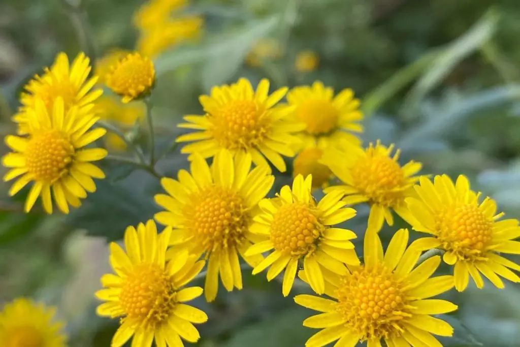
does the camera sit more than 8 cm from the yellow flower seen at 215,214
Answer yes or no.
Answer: Yes
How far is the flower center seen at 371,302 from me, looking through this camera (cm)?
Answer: 11.4
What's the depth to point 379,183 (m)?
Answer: 0.125
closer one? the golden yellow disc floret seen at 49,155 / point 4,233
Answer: golden yellow disc floret seen at 49,155
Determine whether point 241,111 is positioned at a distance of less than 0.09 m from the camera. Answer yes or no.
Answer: No
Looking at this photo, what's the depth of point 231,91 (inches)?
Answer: 5.3
